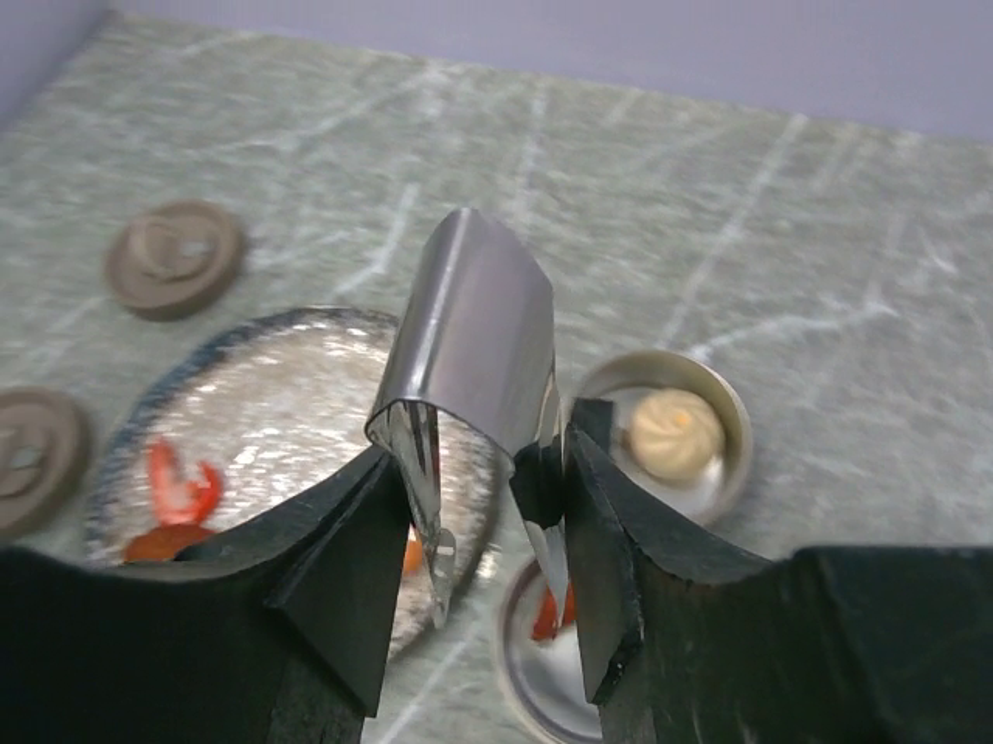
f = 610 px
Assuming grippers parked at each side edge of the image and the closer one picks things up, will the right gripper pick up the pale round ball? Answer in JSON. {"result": "yes"}
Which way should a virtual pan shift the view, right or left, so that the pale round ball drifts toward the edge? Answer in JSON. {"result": "left"}
